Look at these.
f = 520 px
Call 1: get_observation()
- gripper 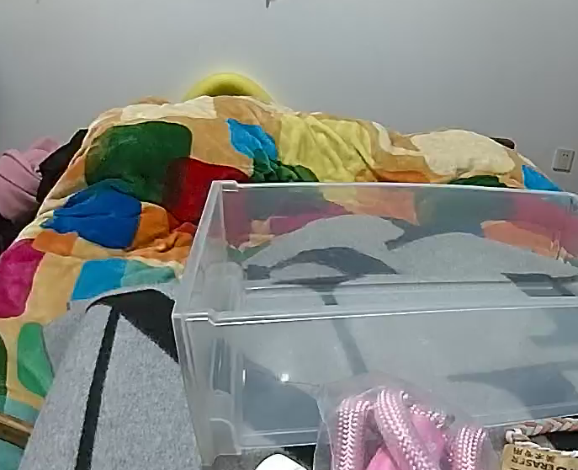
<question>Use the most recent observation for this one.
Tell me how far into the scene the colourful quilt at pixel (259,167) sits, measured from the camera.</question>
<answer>about 82.6 cm</answer>
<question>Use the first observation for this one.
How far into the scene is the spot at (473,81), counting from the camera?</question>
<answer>about 177.0 cm</answer>
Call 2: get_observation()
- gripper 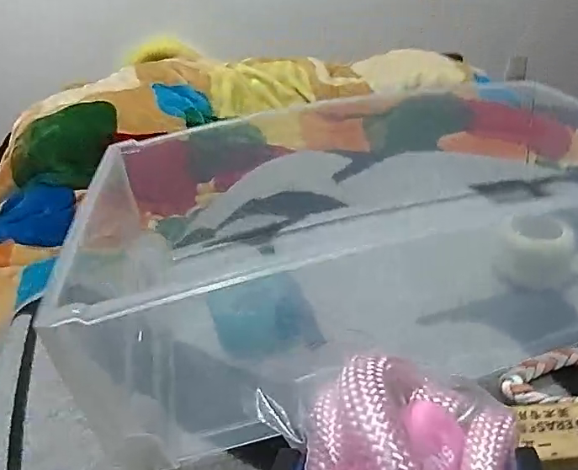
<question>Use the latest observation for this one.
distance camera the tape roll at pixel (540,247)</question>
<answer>about 15.8 cm</answer>
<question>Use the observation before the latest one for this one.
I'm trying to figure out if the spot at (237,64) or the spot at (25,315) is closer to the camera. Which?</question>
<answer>the spot at (25,315)</answer>
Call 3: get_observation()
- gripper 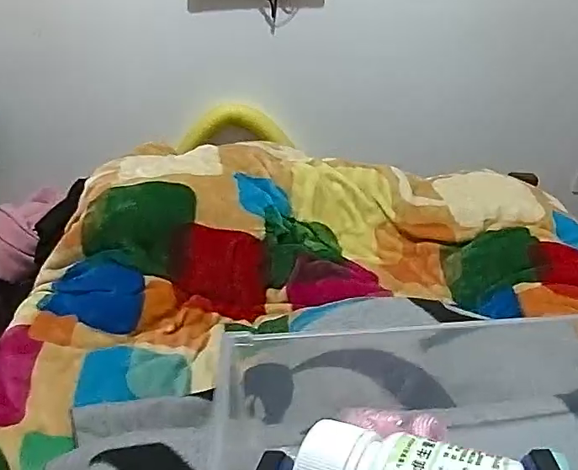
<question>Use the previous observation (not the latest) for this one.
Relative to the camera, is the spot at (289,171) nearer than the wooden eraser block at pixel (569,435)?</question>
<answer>no</answer>
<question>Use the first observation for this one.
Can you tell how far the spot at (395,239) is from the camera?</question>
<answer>about 34.8 cm</answer>
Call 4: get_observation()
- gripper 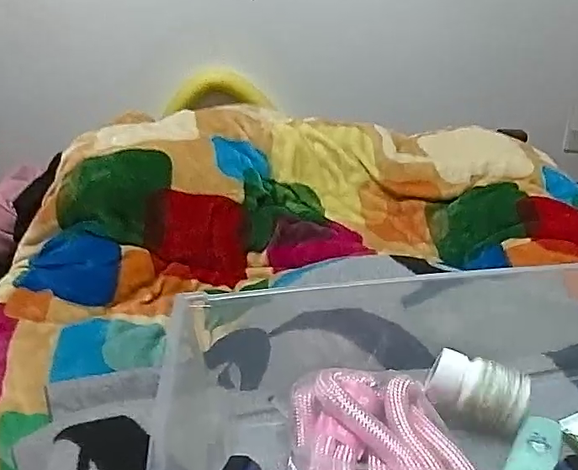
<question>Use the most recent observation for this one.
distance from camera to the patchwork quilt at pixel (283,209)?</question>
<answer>about 76.0 cm</answer>
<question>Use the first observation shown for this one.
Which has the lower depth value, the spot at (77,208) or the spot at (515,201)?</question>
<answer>the spot at (515,201)</answer>
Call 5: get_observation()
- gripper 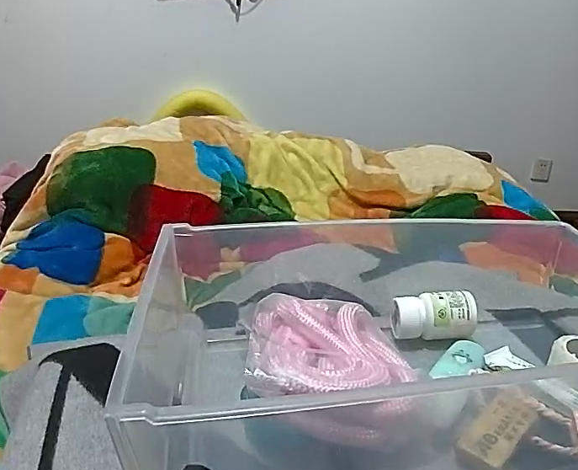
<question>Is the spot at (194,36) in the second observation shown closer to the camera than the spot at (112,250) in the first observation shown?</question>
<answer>no</answer>
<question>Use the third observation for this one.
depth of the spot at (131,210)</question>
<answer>about 67.6 cm</answer>
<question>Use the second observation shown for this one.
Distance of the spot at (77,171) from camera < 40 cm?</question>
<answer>no</answer>
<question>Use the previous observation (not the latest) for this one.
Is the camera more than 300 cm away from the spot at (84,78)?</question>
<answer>no</answer>
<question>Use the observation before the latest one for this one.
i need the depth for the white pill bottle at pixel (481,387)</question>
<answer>about 23.1 cm</answer>
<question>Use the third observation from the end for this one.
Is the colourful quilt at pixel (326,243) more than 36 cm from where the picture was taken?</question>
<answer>yes</answer>
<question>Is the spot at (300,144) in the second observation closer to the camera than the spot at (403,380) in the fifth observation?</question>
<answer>no</answer>
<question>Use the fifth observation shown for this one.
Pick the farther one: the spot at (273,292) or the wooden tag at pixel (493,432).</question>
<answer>the spot at (273,292)</answer>
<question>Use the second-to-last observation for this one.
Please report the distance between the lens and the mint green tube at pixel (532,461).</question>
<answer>about 20.0 cm</answer>
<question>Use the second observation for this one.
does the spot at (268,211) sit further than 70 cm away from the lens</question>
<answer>no</answer>
